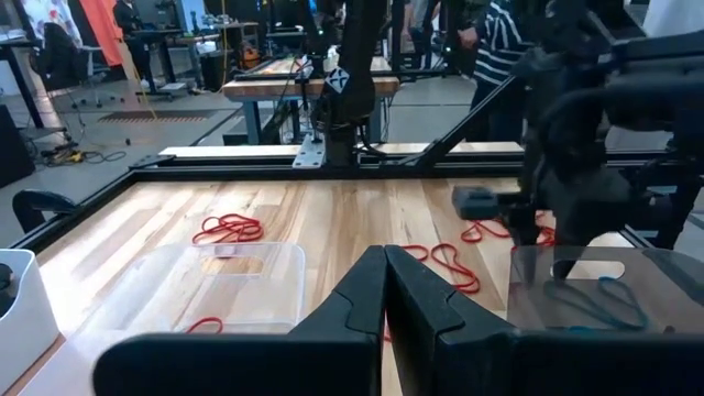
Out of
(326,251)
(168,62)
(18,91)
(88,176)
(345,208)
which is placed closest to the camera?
(326,251)

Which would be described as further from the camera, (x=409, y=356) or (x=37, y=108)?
(x=37, y=108)

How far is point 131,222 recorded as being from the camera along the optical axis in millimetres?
501

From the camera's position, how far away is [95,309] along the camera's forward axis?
0.349 m

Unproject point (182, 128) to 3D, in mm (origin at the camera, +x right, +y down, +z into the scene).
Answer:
(-1804, -764, 3706)

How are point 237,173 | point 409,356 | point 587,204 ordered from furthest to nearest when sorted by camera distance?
point 237,173, point 587,204, point 409,356

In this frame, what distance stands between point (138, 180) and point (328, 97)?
1.208 feet

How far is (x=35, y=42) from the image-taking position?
3.237 metres

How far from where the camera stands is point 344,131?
22.92 inches

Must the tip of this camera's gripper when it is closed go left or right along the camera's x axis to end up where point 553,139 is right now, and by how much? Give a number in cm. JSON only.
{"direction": "right", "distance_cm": 15.4}

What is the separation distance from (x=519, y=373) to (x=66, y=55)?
4664 millimetres

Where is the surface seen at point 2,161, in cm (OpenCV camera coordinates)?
(-270.8, -30.8, 271.6)

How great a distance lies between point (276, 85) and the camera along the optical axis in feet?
4.833

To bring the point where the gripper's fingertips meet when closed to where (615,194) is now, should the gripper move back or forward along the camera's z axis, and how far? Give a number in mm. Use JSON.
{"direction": "forward", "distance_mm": 144}

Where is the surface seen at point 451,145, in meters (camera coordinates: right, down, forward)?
(0.158, -0.090, 0.579)

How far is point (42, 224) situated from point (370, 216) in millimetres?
440

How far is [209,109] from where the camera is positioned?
14.305ft

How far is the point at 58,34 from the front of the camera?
11.029 feet

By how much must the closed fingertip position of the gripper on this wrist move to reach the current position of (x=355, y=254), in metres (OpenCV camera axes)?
(-0.009, 0.044, 0.310)

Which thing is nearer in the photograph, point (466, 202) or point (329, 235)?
point (466, 202)

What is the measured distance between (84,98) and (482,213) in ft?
18.591

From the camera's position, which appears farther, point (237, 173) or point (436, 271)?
point (237, 173)

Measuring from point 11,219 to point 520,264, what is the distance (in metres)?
3.037

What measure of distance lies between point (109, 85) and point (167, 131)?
1745 mm

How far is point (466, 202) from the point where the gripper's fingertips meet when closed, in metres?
0.229

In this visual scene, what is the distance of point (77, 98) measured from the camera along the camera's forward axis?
444.6 cm

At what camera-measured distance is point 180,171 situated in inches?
24.52
